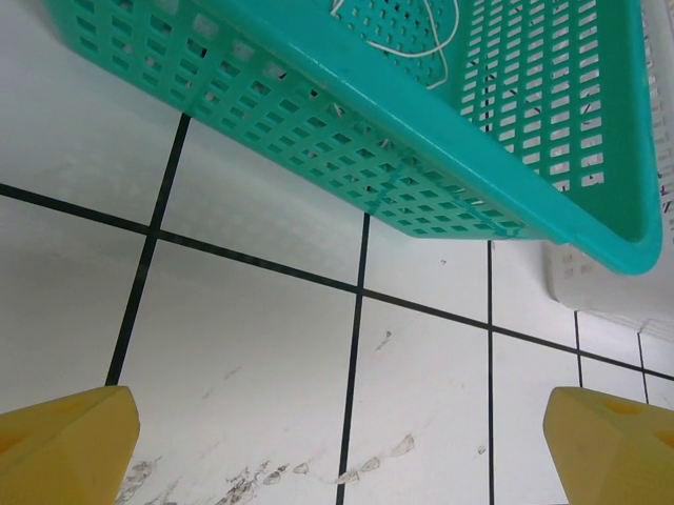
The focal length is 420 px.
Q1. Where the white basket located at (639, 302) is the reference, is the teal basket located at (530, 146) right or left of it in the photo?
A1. left

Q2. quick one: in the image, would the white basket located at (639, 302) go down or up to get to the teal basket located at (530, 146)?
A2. up

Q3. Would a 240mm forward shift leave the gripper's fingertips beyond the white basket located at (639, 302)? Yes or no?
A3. yes

